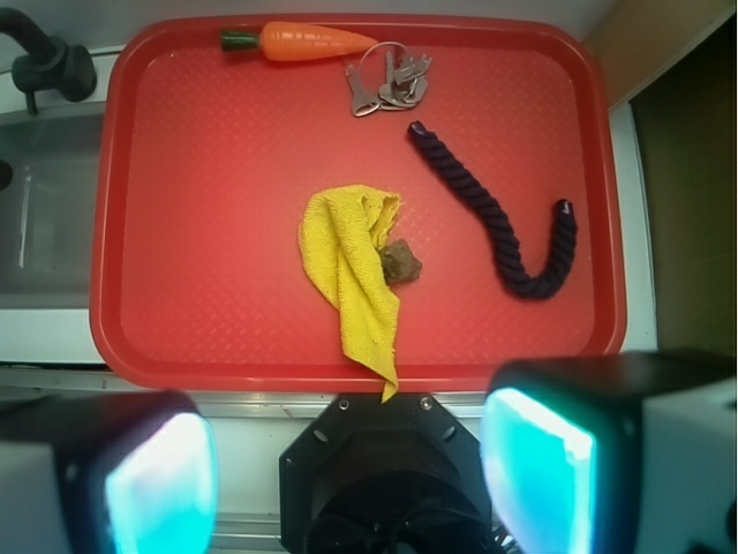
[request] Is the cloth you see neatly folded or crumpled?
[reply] Crumpled
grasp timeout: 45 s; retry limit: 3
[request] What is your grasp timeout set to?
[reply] 45 s
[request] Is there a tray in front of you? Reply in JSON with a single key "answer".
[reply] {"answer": "yes"}
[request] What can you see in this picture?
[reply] A red tray holding a toy carrot, a bunch of keys, a dark twisted rope, a yellow cloth and a small brown lump, with a sink and tap to the left and your gripper at the bottom.
[request] depth from camera for the silver keys seen at [391, 81]
Answer in a sentence.
[reply] The distance between the lens and the silver keys seen at [391, 81] is 30.2 cm.
